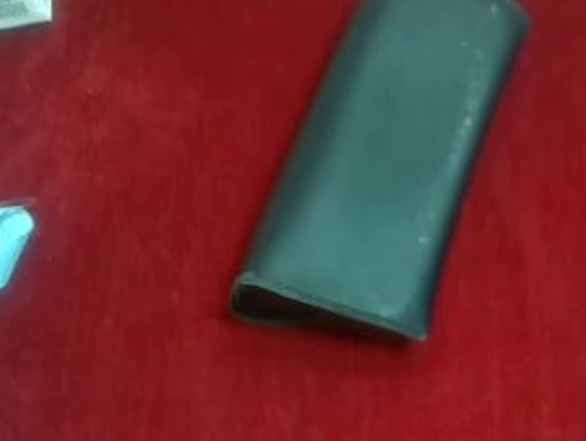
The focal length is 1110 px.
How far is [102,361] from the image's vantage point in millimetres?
423

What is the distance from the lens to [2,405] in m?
0.42

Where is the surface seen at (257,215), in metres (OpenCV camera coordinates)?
(-0.014, -0.002, 0.454)

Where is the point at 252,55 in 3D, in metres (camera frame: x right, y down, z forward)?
(-0.018, -0.073, 0.507)

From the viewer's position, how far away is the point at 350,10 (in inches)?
20.35

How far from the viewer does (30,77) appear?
1.691 ft

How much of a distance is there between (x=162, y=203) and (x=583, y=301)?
0.571 ft

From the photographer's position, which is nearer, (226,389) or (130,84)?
(226,389)

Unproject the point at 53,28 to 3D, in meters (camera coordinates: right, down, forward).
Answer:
(-0.110, -0.088, 0.533)

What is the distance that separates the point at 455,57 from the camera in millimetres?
444

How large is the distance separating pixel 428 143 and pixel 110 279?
0.14 meters

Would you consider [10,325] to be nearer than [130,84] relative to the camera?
Yes

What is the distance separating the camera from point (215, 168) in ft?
1.55

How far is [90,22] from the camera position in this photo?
532 millimetres

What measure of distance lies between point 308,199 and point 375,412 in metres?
0.08

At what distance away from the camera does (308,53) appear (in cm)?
50.4

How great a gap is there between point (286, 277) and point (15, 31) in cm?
21.9

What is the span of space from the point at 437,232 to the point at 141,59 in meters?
0.18

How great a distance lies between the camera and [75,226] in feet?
1.52

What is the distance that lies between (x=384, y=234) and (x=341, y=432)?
7.3cm

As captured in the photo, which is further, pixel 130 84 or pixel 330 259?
pixel 130 84
